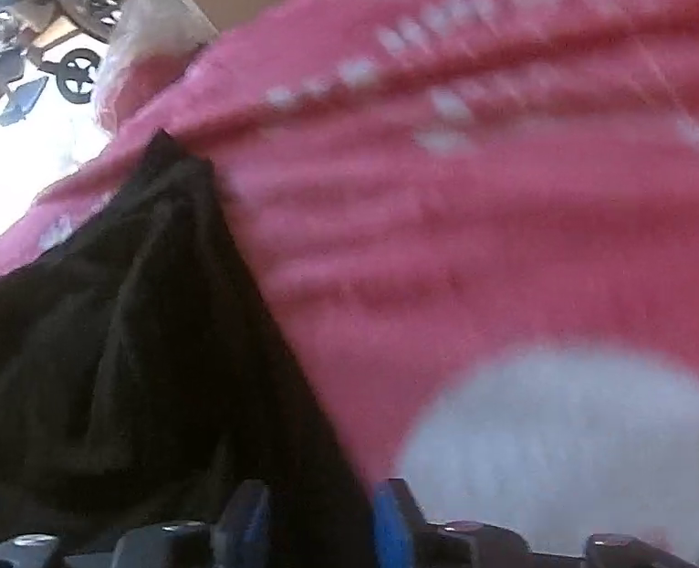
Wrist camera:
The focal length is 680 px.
**Judge whether the surface at (573,386) lies more than 38 centimetres away from the camera.**
no

**Distance from camera: which is greater, the surface at (611,547) or the surface at (263,9)? Tell me briefly.**
It's the surface at (263,9).

**what depth is the surface at (472,323) at
Tell me briefly.**
21.8 centimetres.

